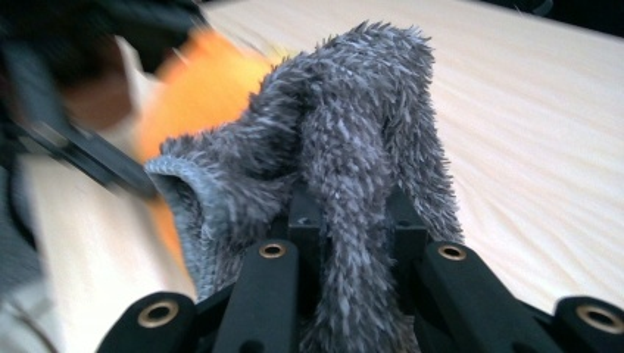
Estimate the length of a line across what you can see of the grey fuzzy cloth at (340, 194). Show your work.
True size: about 8.3 cm
Endpoints: (175, 222), (447, 177)
Size in the image = sqrt((447 - 175)^2 + (222 - 177)^2) = 276 px
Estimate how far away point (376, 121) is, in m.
0.09
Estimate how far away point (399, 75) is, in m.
0.09
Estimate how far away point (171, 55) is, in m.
0.17
